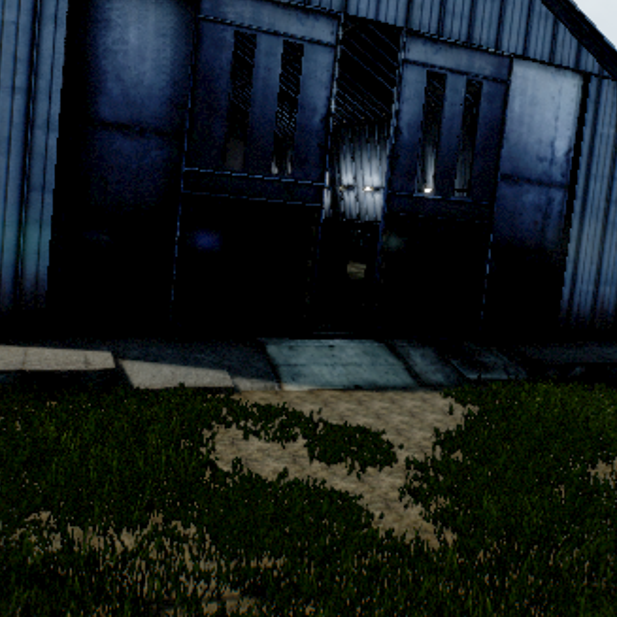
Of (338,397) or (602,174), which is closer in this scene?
(338,397)

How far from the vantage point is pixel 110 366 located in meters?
14.9

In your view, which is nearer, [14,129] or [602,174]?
[14,129]

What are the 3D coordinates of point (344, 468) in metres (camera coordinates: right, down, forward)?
(0.71, 3.08, 12.33)

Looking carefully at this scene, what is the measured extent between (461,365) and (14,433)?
13.4 meters

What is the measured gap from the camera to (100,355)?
15791 millimetres

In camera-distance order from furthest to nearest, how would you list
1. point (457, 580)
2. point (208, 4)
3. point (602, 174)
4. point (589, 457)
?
point (602, 174) → point (208, 4) → point (589, 457) → point (457, 580)

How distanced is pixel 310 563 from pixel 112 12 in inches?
606

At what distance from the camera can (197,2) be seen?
1664cm

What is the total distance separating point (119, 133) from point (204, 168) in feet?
8.72

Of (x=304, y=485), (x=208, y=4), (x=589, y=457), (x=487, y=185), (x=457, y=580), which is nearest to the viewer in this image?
(x=457, y=580)

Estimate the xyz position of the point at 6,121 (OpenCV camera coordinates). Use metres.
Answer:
(-8.10, -5.06, 15.77)

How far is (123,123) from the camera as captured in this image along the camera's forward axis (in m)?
17.3

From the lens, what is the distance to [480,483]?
38.1 ft

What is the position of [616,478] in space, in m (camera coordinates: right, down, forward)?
(6.40, 3.45, 13.00)

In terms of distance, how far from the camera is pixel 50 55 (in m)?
15.8

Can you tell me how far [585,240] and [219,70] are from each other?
52.8 ft

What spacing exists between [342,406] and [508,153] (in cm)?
1220

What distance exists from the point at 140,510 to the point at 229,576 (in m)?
2.04

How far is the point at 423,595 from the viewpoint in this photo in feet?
27.3

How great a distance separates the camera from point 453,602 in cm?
834

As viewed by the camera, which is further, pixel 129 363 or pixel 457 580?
pixel 129 363

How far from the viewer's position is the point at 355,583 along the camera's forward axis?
8.35 m
